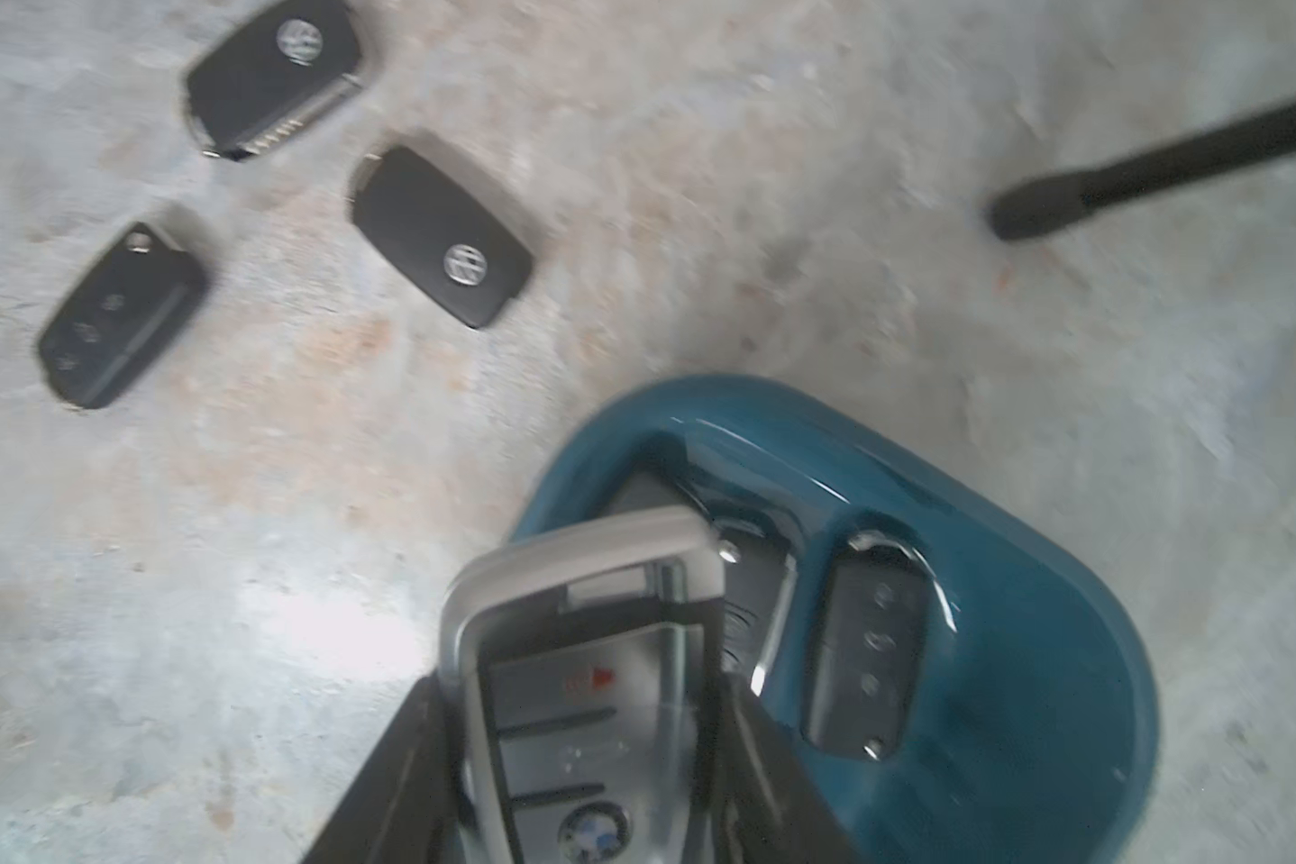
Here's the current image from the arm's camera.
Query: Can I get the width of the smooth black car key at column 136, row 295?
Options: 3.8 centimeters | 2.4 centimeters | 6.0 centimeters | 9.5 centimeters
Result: 3.8 centimeters
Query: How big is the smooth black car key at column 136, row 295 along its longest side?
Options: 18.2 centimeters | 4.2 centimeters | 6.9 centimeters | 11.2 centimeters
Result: 6.9 centimeters
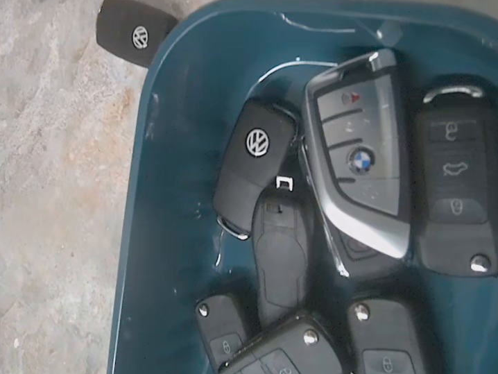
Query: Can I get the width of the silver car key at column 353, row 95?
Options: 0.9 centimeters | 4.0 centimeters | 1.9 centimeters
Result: 4.0 centimeters
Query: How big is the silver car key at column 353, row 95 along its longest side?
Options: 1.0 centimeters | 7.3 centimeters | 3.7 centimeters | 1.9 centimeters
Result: 7.3 centimeters
